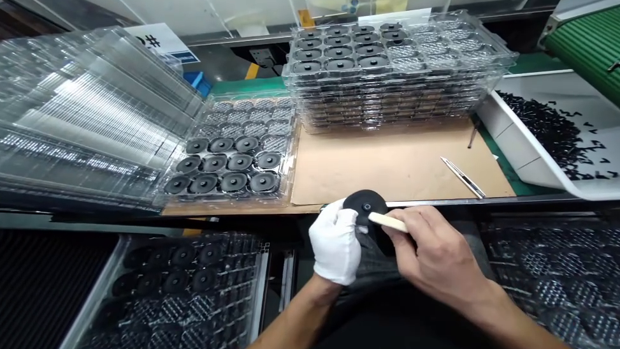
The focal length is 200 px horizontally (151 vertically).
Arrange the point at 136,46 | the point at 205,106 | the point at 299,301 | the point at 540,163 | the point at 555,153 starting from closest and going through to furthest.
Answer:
the point at 299,301, the point at 540,163, the point at 555,153, the point at 136,46, the point at 205,106

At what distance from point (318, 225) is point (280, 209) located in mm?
258

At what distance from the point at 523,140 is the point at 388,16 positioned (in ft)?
1.815

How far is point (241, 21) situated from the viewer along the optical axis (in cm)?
57.5

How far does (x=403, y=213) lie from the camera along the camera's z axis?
240 mm

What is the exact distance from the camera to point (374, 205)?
28.9cm

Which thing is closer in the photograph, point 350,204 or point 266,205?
point 350,204

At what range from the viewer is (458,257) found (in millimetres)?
198

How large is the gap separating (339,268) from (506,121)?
1.810 feet

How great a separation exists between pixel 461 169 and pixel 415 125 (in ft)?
0.690

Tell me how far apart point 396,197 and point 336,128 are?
0.316m

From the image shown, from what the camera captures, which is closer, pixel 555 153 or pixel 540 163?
pixel 540 163

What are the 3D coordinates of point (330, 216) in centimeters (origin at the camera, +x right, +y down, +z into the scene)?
(3.0, 7.5, 29.0)

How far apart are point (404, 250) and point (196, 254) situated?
0.599m

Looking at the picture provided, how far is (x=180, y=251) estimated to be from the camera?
66.5 cm

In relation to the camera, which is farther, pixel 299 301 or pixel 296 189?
pixel 296 189

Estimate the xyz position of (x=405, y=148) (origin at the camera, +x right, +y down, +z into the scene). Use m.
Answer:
(0.258, -0.092, 0.516)

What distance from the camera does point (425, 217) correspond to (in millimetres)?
227

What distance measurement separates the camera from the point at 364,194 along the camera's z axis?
29.1 cm

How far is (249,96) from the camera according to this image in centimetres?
69.0

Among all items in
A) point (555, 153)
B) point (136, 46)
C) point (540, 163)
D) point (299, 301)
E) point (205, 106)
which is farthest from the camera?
point (205, 106)

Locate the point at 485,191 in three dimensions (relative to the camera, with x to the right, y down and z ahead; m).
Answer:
(0.399, 0.053, 0.415)

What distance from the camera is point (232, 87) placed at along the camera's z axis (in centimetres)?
85.5
